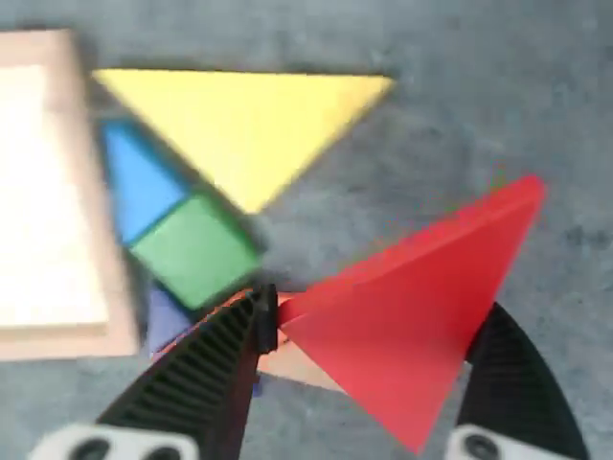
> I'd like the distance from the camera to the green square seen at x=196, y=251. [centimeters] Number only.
16
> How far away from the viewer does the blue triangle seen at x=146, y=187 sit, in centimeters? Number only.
15
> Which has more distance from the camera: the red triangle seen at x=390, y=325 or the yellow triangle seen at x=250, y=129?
yellow triangle
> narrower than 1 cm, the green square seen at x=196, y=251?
no
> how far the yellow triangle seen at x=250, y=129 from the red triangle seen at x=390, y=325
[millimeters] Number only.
80
